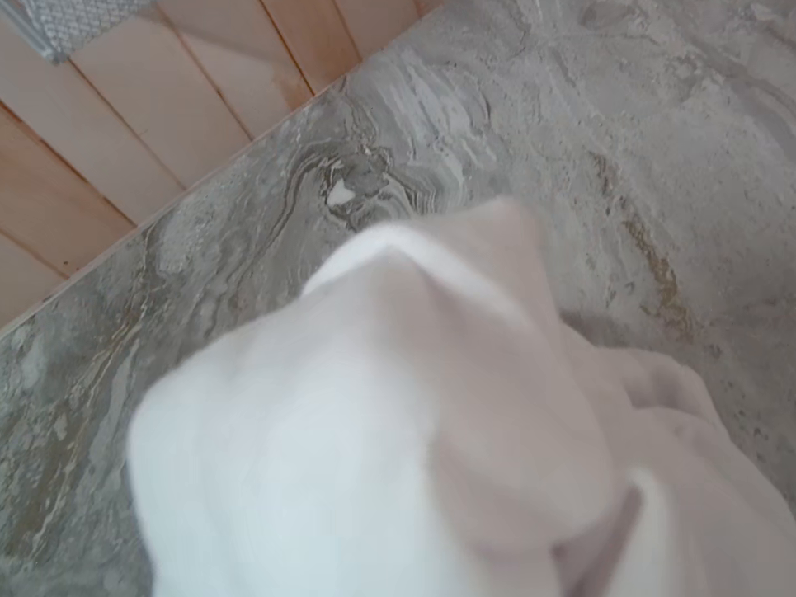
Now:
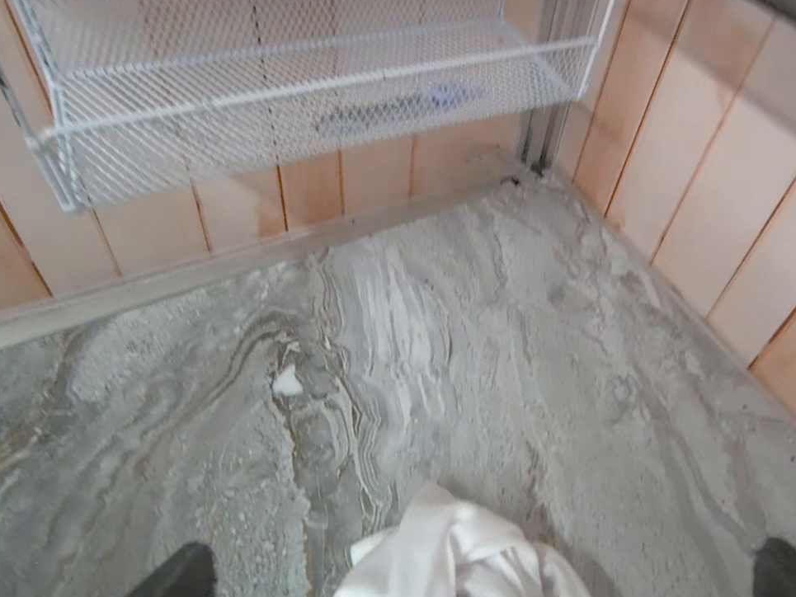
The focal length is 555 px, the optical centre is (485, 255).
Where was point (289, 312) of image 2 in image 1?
[325, 140]
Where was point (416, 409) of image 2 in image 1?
[467, 168]
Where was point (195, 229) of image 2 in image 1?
[228, 120]
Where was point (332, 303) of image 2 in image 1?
[362, 117]
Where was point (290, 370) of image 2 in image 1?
[339, 184]
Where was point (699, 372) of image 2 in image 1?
[772, 17]
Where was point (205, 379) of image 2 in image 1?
[267, 219]
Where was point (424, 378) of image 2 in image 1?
[468, 141]
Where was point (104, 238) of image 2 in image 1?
[153, 154]
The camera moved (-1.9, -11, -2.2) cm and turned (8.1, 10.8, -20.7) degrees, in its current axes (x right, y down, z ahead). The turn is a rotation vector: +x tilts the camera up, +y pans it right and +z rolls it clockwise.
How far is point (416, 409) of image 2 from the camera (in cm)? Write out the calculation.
Match in image 1: (467, 168)
Lens distortion: small, but non-square pixels can throw off triangulation
Depth ≈ 36.1 cm
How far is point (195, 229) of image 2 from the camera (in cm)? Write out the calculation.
Match in image 1: (228, 120)
Lens distortion: small, but non-square pixels can throw off triangulation
Depth ≈ 46.4 cm
